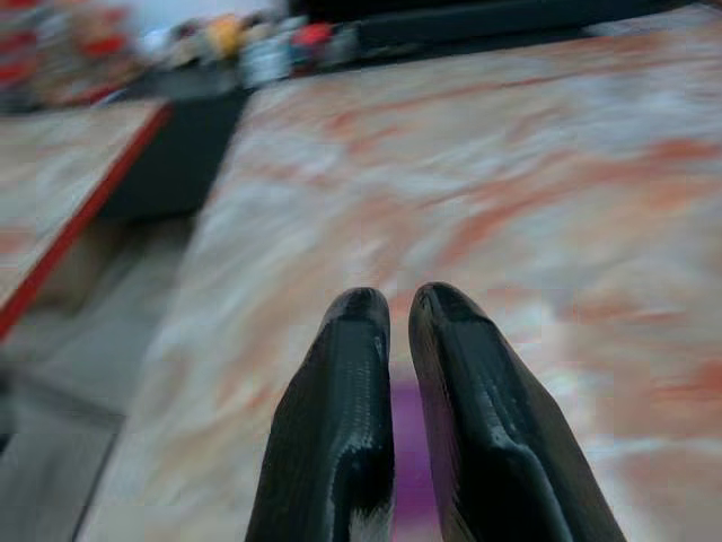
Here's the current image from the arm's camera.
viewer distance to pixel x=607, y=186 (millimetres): 395
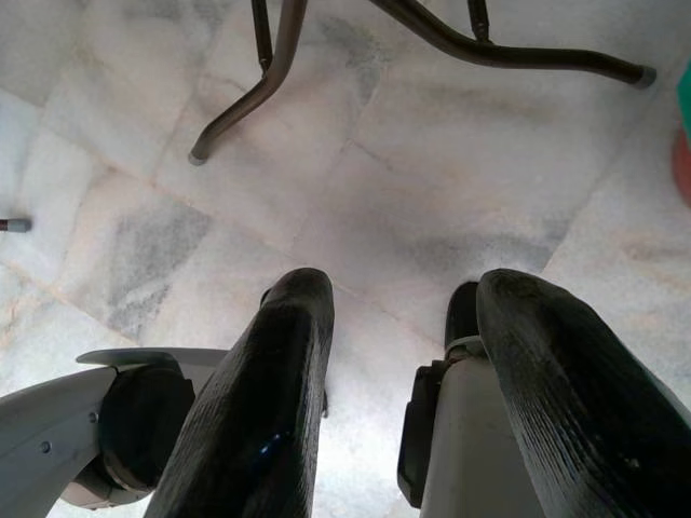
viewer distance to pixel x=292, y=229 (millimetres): 663
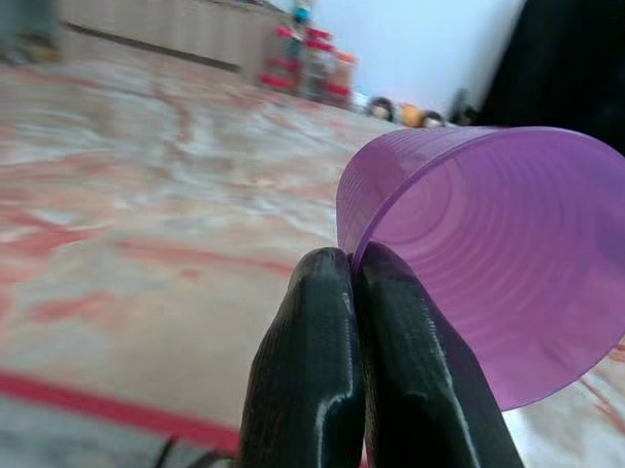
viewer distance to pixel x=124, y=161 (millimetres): 429
